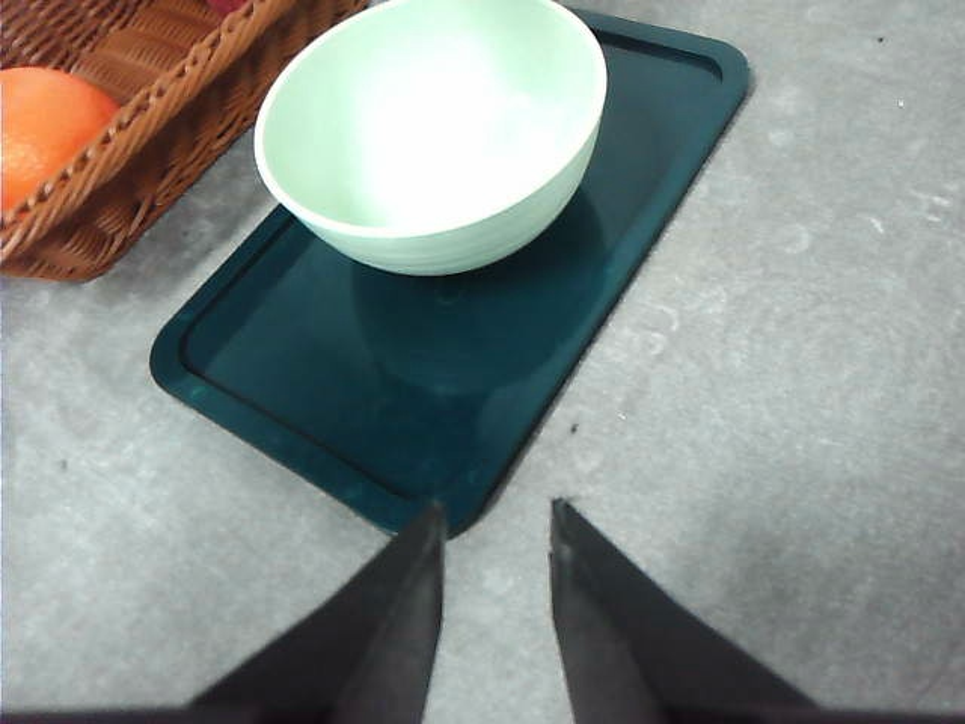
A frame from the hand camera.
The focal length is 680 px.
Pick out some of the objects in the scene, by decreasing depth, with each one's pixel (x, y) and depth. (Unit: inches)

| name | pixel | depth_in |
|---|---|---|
| light green bowl | [409, 136] | 12.1 |
| orange fruit | [49, 115] | 11.4 |
| brown wicker basket | [187, 80] | 11.3 |
| dark green tray | [391, 394] | 10.3 |

